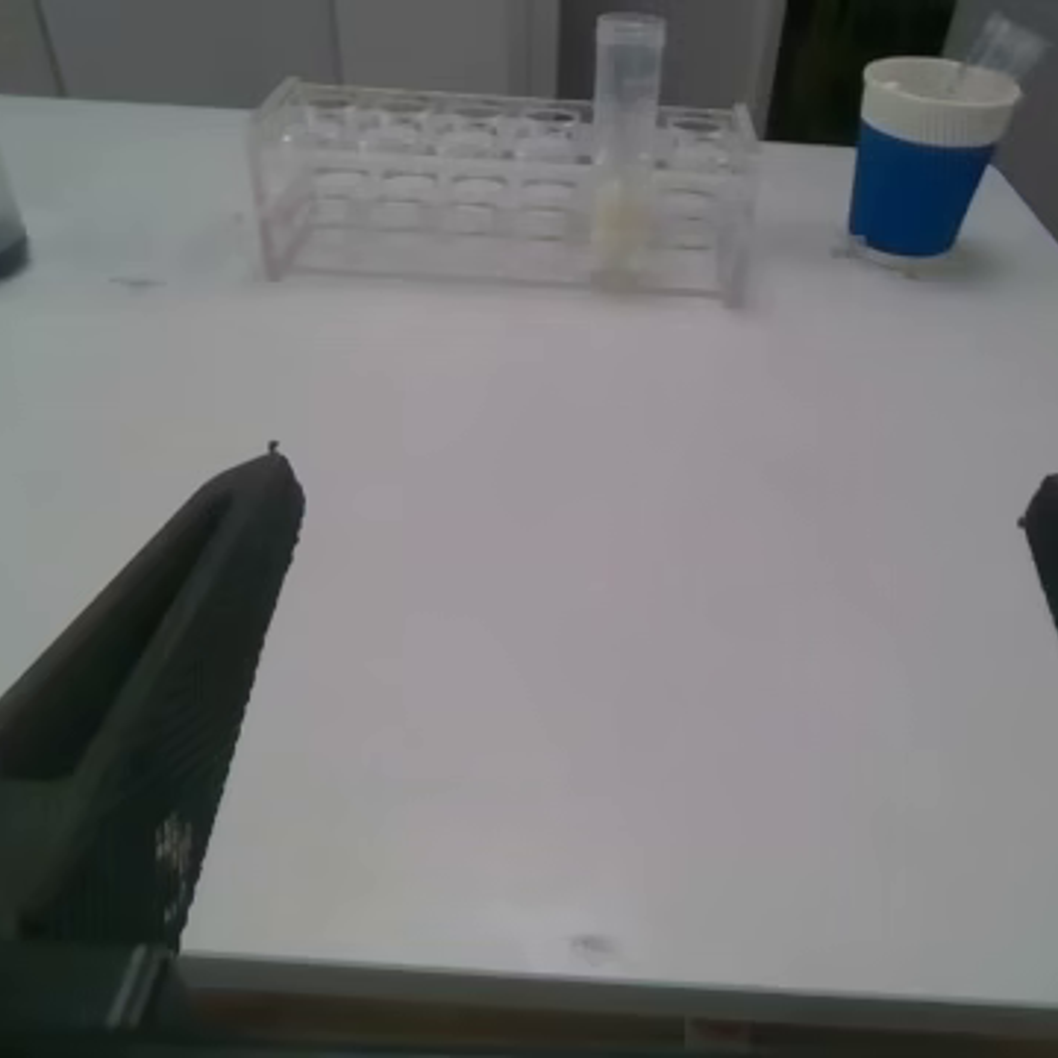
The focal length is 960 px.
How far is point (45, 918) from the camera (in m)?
0.064
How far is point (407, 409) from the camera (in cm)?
39.5
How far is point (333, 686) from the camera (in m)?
0.284
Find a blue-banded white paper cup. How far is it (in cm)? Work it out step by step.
Location: (933, 116)
Opposite edges: (923, 256), (944, 61)
Apparent size = √((944 − 923)² + (256 − 61)²) = 196 px
Actual size ≈ 10.2 cm
Depth = focal length × actual size / apparent size = 960 × 10.2 / 196 = 50.0 cm
